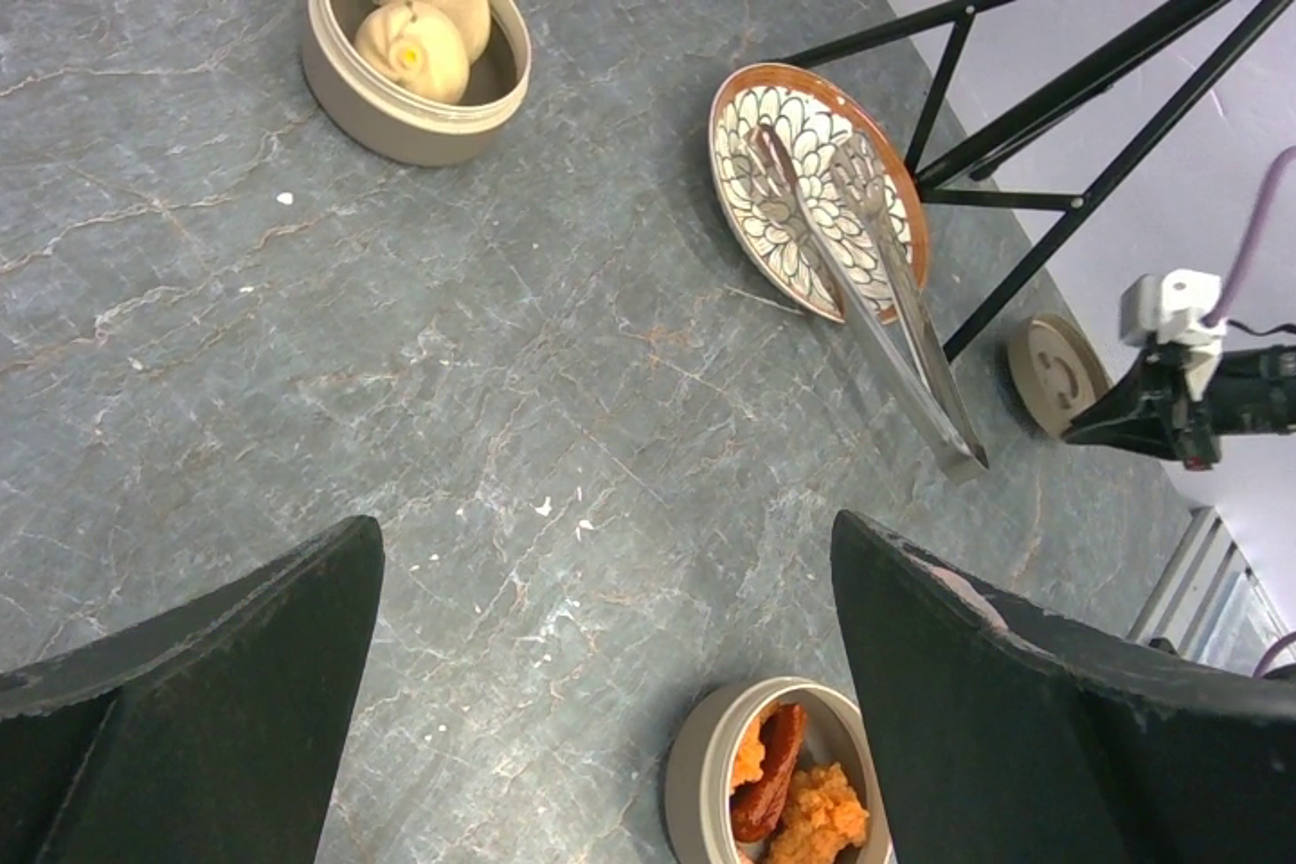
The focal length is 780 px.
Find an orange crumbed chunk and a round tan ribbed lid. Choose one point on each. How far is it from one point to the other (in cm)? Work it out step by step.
Orange crumbed chunk: pixel (821, 818), depth ≈ 39.7 cm
Round tan ribbed lid: pixel (1053, 360), depth ≈ 66.9 cm
Gap across the image ≈ 37.8 cm
Depth gap = 66.9 - 39.7 = 27.2 cm
Distance = √(gap across the image² + depth gap²) = √(37.8² + 27.2²) = 46.6 cm
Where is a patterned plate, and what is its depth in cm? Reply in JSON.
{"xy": [773, 94], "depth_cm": 57.0}
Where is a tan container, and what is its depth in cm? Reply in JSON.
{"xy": [429, 134], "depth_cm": 39.6}
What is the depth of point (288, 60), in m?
0.409
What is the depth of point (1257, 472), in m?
0.735
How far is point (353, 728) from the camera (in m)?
0.334
